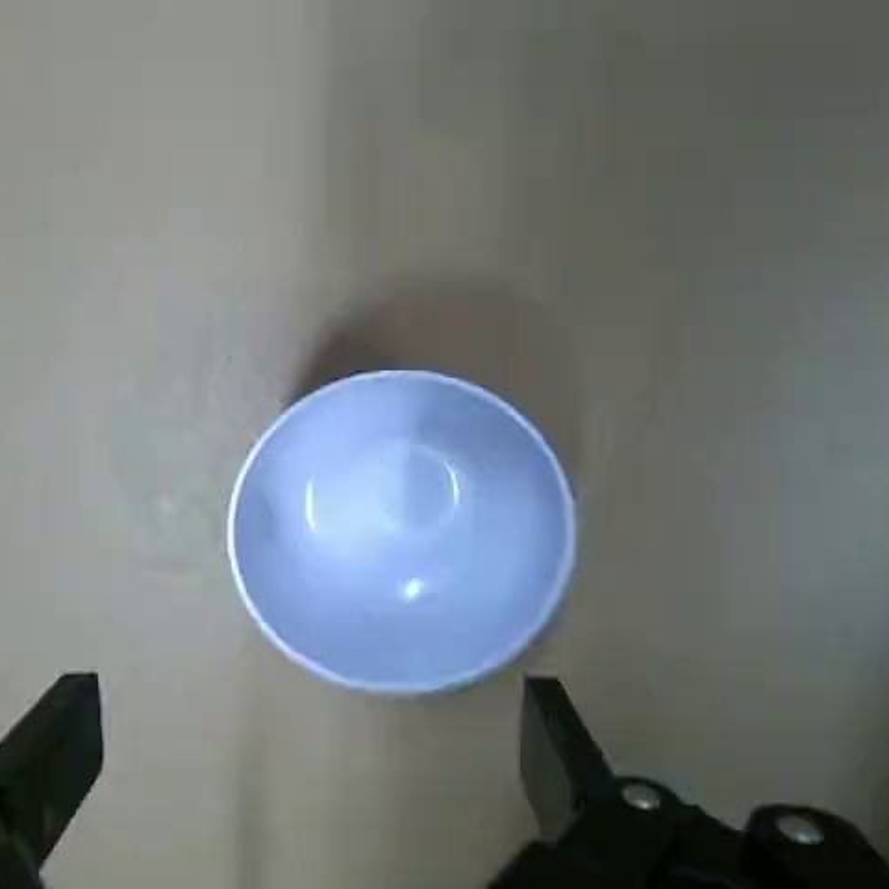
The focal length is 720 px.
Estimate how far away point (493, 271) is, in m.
0.305
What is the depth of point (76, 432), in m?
0.330
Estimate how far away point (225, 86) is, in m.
0.289
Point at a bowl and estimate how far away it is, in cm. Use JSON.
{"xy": [400, 523], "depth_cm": 32.7}
